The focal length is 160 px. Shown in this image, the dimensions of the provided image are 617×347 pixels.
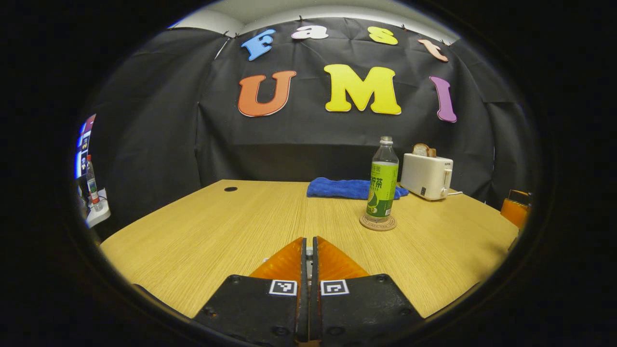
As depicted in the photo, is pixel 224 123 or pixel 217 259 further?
pixel 224 123

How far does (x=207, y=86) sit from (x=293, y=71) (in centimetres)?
51.8

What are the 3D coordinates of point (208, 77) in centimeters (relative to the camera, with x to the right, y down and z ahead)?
(-61.3, -69.3, 59.2)

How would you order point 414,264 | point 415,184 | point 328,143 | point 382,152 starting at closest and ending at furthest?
point 414,264
point 382,152
point 415,184
point 328,143

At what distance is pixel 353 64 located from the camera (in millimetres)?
519

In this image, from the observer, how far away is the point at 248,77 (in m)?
0.610

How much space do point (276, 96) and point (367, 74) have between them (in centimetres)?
43.7

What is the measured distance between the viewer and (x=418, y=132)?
0.523 m

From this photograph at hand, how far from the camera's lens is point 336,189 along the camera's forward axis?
19.00 inches

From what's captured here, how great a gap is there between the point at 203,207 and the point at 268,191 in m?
0.236

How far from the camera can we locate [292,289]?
61 millimetres

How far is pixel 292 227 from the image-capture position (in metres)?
0.291

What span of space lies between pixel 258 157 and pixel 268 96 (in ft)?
1.107

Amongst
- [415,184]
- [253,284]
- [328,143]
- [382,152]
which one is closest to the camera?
[253,284]

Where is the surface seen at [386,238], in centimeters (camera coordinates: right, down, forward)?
(14.1, 12.7, 23.7)

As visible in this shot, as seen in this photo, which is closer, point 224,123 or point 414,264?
point 414,264

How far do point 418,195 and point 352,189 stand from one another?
246 millimetres

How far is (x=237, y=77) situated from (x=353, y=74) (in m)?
0.605

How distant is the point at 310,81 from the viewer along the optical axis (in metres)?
0.575

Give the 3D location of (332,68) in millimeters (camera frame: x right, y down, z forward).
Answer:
(110, -575, 540)

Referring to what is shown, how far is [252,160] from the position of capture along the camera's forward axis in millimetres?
662

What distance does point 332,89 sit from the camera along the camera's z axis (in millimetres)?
563
